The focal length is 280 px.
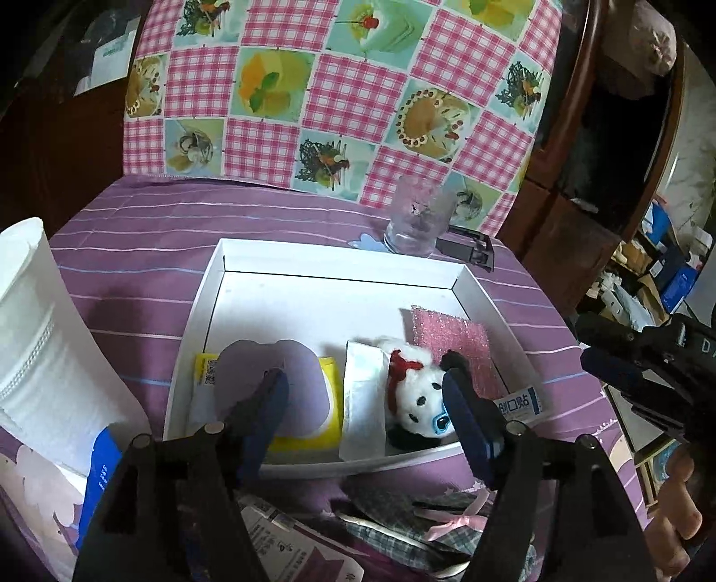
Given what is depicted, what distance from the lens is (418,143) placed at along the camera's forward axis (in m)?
0.369

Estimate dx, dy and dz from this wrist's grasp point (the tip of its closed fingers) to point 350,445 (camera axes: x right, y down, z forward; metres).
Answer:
(-0.008, 0.049, 0.012)

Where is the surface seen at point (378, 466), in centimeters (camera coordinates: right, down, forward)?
(0.8, 9.2, 13.3)

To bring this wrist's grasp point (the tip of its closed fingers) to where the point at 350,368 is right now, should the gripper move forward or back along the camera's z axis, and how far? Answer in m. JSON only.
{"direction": "forward", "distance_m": 0.025}

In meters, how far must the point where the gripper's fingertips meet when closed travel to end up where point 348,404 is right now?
0.032

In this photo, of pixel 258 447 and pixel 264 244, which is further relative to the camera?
pixel 264 244

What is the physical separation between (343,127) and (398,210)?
0.163m

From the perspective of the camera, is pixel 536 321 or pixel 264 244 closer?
pixel 264 244

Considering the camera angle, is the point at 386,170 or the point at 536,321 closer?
the point at 536,321

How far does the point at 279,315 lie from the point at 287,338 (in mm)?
25

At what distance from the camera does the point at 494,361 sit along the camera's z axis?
0.245 m

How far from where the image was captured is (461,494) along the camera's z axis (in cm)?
13.2

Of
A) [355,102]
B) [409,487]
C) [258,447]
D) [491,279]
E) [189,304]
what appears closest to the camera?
[258,447]

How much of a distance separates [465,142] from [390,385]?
1.272ft

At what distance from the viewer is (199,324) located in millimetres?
172

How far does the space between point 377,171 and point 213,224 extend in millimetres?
266

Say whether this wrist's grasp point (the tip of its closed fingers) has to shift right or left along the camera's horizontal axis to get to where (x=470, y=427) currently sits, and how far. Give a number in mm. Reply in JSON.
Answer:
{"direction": "right", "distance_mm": 36}

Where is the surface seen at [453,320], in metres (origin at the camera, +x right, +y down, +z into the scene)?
(0.084, 0.019, 0.247)

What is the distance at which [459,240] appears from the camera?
1.483 ft

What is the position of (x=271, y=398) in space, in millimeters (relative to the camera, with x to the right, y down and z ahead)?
(-34, 36, 92)

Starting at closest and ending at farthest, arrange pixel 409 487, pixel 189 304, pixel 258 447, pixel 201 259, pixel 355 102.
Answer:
pixel 258 447 → pixel 409 487 → pixel 189 304 → pixel 201 259 → pixel 355 102

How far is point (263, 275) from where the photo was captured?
0.848 feet

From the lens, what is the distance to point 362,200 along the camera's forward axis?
17.95 inches

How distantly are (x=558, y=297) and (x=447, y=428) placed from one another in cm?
74.9

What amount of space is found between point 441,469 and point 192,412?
6.55 inches

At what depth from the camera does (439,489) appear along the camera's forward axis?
0.148 meters

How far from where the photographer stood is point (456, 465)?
16.4 cm
